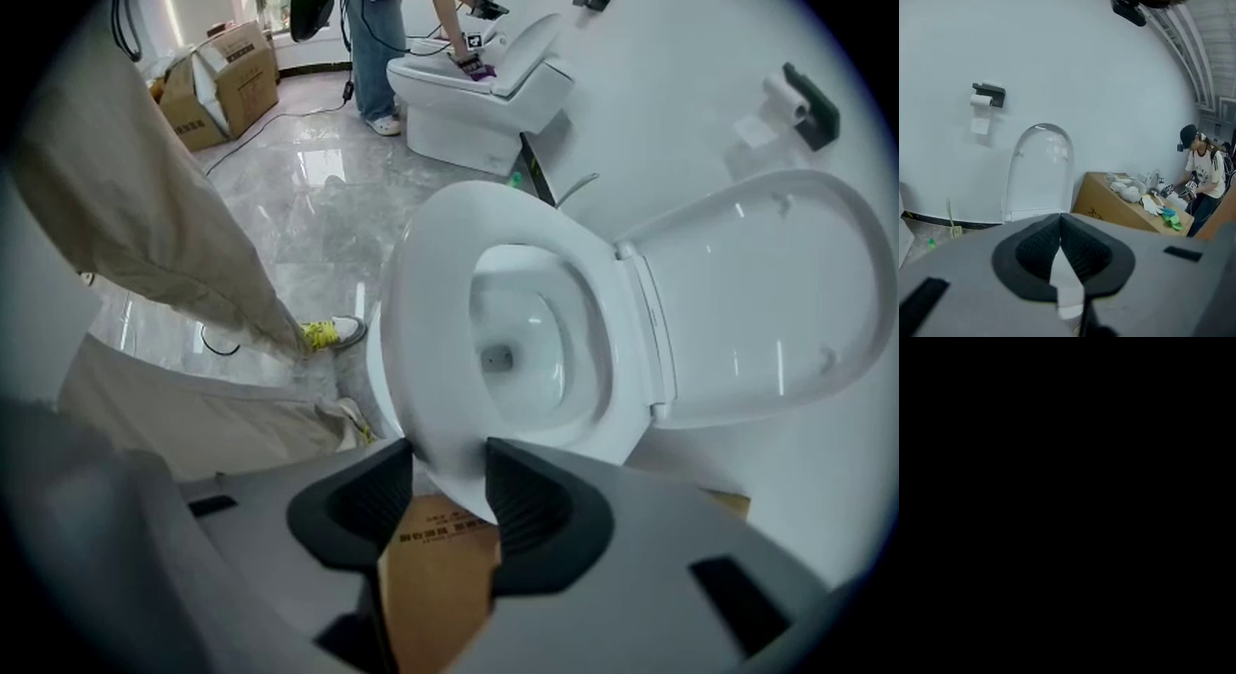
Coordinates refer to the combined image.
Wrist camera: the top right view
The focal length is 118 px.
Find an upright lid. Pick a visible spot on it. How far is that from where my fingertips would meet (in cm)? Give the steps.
Where the fingertips would meet: at (1065, 211), depth: about 11.0 cm
Upright lid: at (1039, 165), depth: about 60.5 cm
Ahead = object depth - fingertip depth = 60.5 - 11.0 = 49.5 cm
Right of the fingertips: about -9.8 cm
Down from the fingertips: about -0.5 cm
Total distance = sqrt(ahead^2 + right^2 + down^2) = sqrt(49.5^2 + (-9.8)^2 + (-0.5)^2) = 50.5 cm
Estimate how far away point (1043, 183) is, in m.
0.62
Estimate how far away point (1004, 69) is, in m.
0.55
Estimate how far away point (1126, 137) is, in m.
1.03
